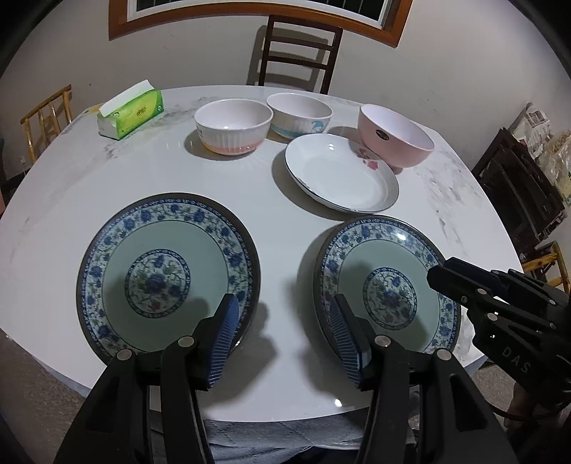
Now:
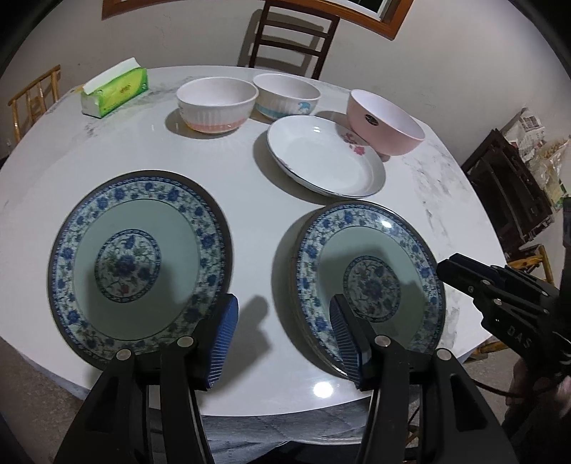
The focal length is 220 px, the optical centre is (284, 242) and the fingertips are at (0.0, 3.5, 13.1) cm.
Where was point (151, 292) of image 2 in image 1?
[182, 308]
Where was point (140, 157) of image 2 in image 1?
[162, 179]
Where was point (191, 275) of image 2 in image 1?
[220, 292]
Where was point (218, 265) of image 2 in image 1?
[246, 282]
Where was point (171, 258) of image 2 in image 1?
[200, 276]
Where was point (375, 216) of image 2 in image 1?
[391, 229]
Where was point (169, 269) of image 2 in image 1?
[199, 286]
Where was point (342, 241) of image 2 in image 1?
[360, 255]
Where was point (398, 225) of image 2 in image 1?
[413, 236]
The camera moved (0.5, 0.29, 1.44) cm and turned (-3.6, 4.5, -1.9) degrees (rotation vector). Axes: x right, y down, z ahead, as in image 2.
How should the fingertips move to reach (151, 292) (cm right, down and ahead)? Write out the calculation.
Same point in image 1: (182, 308)
Lens distortion: too large to triangulate
Depth ≈ 15.8 cm
Right of the camera ≈ -11.2 cm
Down from the camera ≈ 4.2 cm
From the fingertips = (right, down, depth) − fingertips = (-11.2, 4.2, 15.8) − (0.0, 3.5, 13.1) = (-11.2, 0.7, 2.7) cm
Would the fingertips close on that exact spot? no
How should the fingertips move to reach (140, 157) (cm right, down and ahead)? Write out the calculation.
Same point in image 1: (162, 179)
Lens distortion: too large to triangulate
Depth ≈ 23.0 cm
Right of the camera ≈ -19.1 cm
Down from the camera ≈ -11.3 cm
From the fingertips = (right, down, depth) − fingertips = (-19.1, -11.3, 23.0) − (0.0, 3.5, 13.1) = (-19.1, -14.8, 9.9) cm
Would the fingertips close on that exact spot? no
